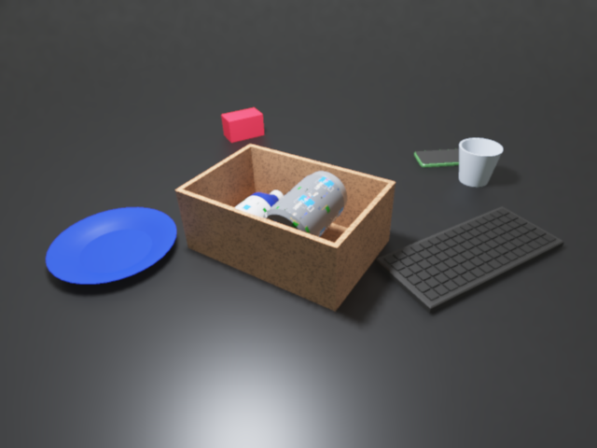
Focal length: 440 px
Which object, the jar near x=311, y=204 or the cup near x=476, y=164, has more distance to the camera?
That would be the cup.
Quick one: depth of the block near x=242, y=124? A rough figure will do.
1131 mm from the camera.
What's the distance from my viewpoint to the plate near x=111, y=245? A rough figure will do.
Its depth is about 789 mm.
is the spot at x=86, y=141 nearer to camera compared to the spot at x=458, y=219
No.
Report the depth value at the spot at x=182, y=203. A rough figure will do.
I'd say 724 mm.
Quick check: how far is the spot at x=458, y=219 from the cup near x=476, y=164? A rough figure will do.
Around 139 mm.
